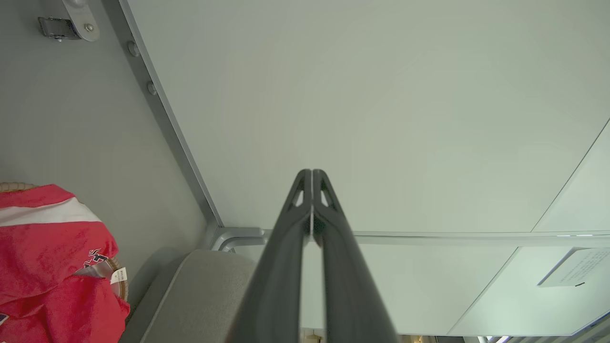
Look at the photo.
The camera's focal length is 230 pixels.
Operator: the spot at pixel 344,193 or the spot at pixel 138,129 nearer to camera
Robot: The spot at pixel 138,129.
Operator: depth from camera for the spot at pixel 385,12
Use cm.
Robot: Approx. 45.5 centimetres.
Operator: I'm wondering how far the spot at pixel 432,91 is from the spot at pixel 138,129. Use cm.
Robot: Approx. 75.3 centimetres.
